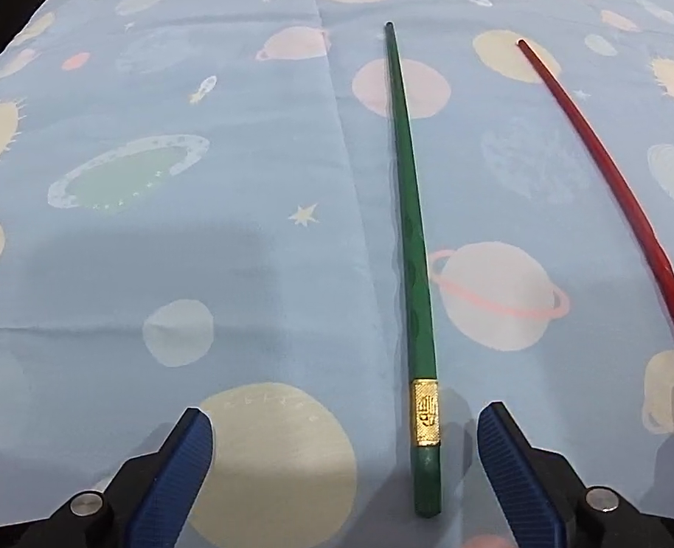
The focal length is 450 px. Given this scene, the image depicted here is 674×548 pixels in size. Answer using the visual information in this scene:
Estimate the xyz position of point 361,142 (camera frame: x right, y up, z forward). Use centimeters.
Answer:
(1.0, 5.4, 18.2)

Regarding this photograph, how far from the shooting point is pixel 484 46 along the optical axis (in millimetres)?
224

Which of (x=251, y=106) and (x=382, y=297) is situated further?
(x=251, y=106)

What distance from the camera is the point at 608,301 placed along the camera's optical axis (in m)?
0.145

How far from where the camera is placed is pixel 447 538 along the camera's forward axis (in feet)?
0.353

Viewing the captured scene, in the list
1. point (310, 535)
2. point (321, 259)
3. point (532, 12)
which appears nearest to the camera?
point (310, 535)

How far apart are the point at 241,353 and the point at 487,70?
0.186m

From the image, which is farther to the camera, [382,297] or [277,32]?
[277,32]

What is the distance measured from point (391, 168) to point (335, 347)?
7.7 cm

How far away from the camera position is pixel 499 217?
0.533ft

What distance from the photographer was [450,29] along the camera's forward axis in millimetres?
233

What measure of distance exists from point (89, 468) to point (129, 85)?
188 millimetres

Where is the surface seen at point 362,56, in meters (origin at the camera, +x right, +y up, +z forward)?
(0.013, 0.112, 0.215)

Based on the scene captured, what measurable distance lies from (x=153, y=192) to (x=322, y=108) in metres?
0.082

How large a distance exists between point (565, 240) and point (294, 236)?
10.2cm

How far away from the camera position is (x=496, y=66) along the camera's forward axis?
21.5 centimetres

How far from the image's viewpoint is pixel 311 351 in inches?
5.38

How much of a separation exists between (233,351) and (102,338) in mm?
47

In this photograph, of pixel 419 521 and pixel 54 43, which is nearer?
pixel 419 521

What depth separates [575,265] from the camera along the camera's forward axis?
0.152 m

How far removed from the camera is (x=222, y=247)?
0.510 feet

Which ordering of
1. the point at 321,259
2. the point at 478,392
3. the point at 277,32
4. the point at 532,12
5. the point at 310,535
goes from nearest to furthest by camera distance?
the point at 310,535 → the point at 478,392 → the point at 321,259 → the point at 277,32 → the point at 532,12

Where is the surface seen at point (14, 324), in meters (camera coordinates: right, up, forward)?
(-0.122, -0.018, 0.139)
